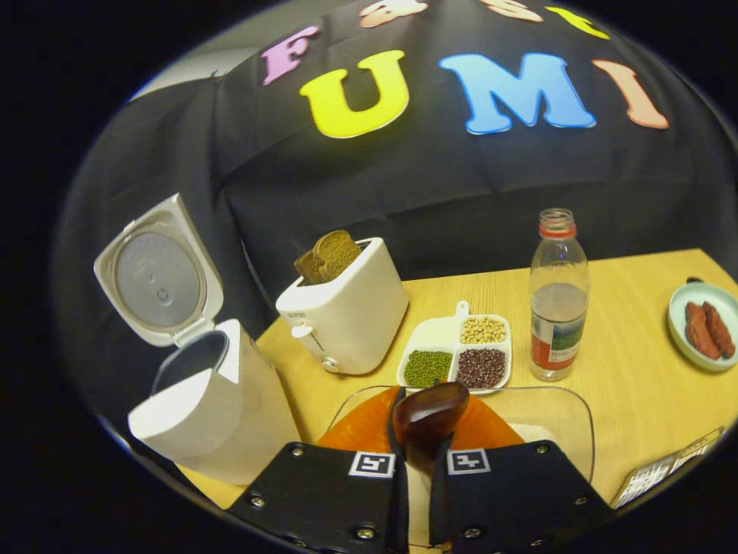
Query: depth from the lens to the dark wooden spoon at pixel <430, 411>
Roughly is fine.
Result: around 8 cm
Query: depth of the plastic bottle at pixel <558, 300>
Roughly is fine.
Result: around 17 cm
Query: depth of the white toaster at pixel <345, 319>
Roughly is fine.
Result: around 35 cm
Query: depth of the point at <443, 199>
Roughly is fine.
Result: around 61 cm
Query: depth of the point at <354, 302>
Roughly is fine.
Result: around 36 cm
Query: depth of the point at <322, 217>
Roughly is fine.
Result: around 75 cm
